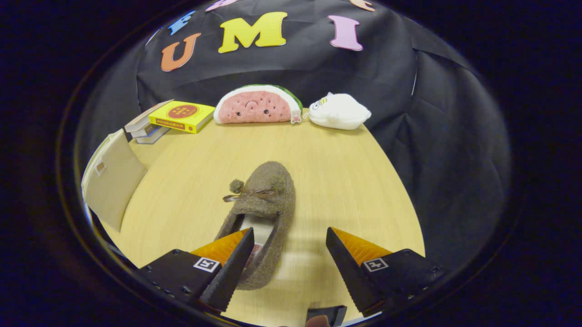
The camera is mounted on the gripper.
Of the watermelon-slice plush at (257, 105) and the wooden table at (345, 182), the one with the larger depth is the watermelon-slice plush.
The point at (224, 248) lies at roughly ninety-three millimetres from the camera.
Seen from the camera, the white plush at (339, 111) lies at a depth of three hundred ninety-one millimetres.
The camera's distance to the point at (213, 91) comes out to six hundred five millimetres.
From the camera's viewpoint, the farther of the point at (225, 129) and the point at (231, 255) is the point at (225, 129).
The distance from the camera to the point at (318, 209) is two hundred twenty-nine millimetres.
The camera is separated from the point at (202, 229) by one hundred seventy-four millimetres.
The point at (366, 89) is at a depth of five hundred ninety-seven millimetres.
